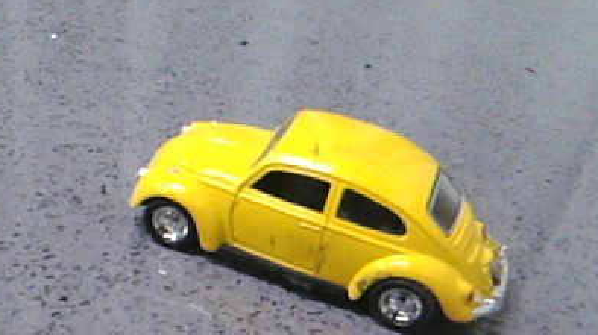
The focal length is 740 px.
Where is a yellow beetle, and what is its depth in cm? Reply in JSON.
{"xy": [328, 197], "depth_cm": 19.5}
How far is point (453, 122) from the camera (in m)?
0.318
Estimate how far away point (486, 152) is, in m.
0.299
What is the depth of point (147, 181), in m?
0.214
